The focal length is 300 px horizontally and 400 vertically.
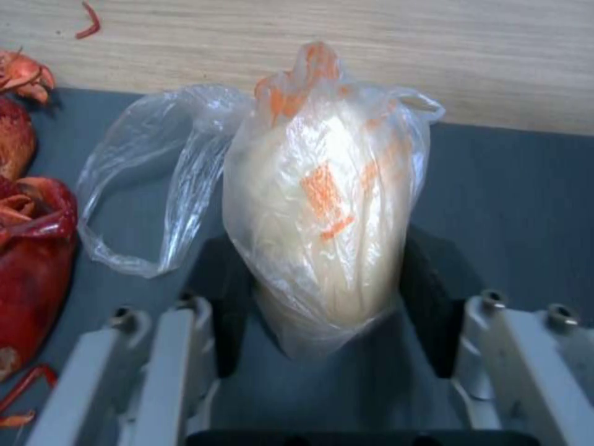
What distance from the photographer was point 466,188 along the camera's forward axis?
16.1 centimetres

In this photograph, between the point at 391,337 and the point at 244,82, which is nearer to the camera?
the point at 391,337

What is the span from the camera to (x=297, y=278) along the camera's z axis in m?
0.093

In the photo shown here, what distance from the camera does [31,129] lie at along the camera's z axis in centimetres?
15.5

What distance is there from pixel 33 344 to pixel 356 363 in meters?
0.118

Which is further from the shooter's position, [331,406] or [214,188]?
[214,188]

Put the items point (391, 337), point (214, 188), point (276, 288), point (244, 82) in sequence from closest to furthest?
point (276, 288)
point (391, 337)
point (214, 188)
point (244, 82)

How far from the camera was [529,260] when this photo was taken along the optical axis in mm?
140

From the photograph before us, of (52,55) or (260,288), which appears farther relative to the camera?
(52,55)

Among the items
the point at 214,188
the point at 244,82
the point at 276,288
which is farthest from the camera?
the point at 244,82

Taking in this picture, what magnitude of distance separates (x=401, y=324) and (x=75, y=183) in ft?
0.539

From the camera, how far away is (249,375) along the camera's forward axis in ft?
0.371

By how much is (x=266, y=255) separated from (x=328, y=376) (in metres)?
0.047

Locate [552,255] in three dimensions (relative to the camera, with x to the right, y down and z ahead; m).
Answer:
(0.122, 0.012, 0.142)

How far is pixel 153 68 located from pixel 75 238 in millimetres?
115

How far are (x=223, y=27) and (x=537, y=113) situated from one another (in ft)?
0.747

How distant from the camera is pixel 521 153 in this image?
0.577 feet

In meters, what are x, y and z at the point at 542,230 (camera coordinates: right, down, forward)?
(0.123, 0.003, 0.149)

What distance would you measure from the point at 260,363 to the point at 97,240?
86 mm

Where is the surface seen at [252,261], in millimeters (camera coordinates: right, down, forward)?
(-14, 9, 97)

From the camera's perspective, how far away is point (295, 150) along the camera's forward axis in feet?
0.302

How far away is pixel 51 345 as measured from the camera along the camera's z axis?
0.114 meters

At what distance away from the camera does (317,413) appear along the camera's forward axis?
109mm
